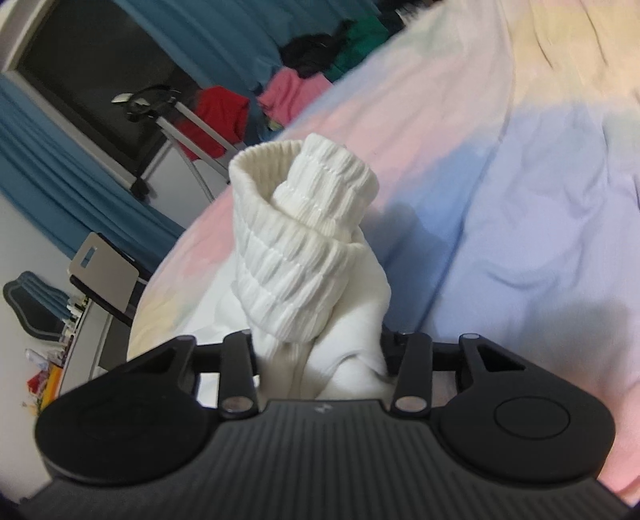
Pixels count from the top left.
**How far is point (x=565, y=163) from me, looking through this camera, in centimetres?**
Depth: 16.3 centimetres.

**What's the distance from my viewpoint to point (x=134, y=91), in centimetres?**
134.8 centimetres, roughly.

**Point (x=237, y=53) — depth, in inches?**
Estimated at 50.0 inches.

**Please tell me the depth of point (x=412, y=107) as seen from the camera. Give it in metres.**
Around 0.338 metres.

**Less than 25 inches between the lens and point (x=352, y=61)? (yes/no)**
No.

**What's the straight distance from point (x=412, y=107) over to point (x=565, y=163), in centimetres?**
About 22.4 centimetres apart.

